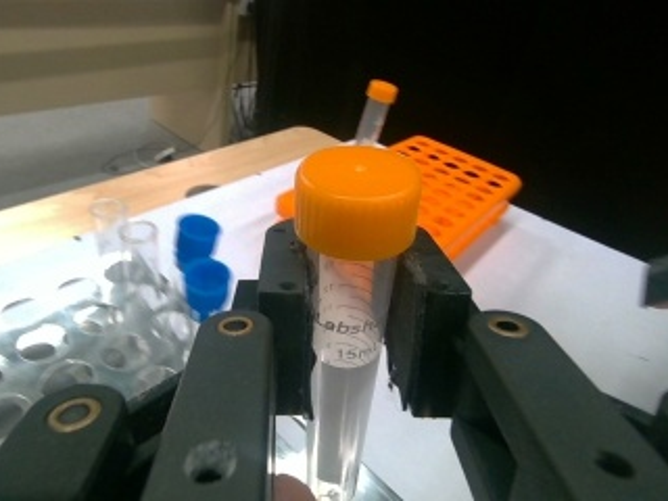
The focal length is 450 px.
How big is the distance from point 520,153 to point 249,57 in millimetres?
1172

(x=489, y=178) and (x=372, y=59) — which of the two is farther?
(x=372, y=59)

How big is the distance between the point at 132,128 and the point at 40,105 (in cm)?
77.5

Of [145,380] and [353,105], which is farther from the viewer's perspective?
[353,105]

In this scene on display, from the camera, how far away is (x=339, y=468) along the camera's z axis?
0.397 feet

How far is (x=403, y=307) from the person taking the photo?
0.089 meters

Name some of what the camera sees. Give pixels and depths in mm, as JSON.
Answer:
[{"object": "orange-capped tube", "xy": [353, 303], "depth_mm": 91}]

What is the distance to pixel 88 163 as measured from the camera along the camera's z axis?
1.749 m

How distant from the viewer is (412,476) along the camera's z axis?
24.2cm

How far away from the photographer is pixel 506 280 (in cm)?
40.7

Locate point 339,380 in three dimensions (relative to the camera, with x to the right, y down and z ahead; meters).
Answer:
(0.001, 0.029, 0.102)

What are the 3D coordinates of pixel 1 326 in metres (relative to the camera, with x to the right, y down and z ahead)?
(-0.137, 0.031, 0.174)

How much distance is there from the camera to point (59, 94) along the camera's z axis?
4.411ft

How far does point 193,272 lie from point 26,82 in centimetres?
148.4

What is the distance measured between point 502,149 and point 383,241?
3.638ft

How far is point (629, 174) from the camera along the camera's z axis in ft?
3.080

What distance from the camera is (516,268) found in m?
0.424

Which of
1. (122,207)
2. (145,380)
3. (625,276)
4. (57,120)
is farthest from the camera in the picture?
(57,120)
